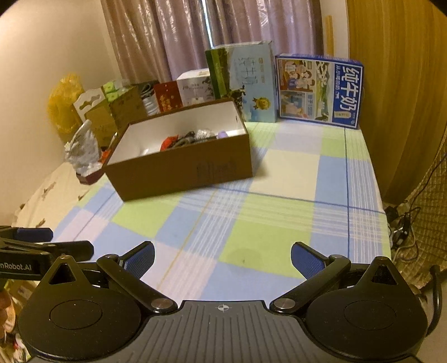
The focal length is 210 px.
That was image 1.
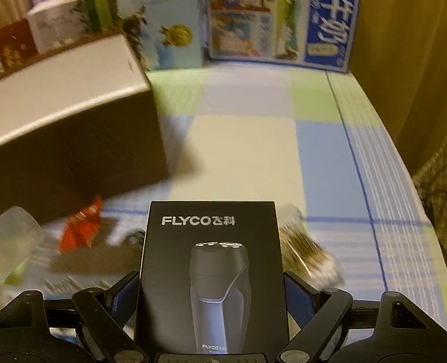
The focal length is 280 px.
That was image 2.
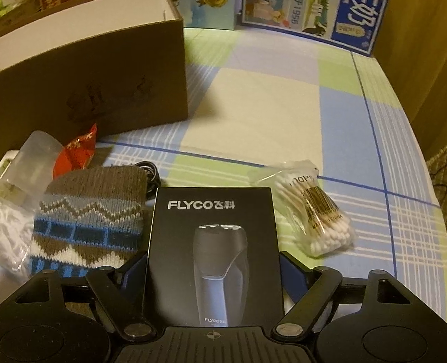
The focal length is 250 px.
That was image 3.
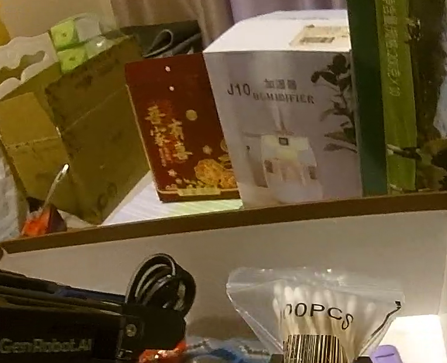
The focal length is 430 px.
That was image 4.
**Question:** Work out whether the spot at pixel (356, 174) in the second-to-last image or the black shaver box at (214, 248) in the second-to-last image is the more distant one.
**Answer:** The spot at pixel (356, 174) in the second-to-last image

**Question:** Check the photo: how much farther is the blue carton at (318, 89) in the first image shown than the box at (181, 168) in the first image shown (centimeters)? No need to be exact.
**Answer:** 10 cm

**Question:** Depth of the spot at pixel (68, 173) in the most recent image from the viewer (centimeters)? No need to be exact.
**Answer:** 107 cm

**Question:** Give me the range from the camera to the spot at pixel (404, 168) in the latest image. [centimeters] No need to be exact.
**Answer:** 32 cm

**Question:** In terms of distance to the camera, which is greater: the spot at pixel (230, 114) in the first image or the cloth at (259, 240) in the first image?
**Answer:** The spot at pixel (230, 114) in the first image

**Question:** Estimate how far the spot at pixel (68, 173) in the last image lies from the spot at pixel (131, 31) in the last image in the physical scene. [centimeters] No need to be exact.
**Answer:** 75 cm

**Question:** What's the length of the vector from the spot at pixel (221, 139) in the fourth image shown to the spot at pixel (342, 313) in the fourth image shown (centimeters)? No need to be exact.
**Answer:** 33 cm

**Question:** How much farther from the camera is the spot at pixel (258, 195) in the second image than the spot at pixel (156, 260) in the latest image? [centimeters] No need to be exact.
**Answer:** 10 cm

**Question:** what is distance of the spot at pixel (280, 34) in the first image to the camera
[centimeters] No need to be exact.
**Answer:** 110 cm

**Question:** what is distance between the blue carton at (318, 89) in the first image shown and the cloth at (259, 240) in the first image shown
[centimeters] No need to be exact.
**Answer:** 50 cm

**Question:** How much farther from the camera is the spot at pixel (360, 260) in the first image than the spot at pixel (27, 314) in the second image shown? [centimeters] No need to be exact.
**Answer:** 22 cm

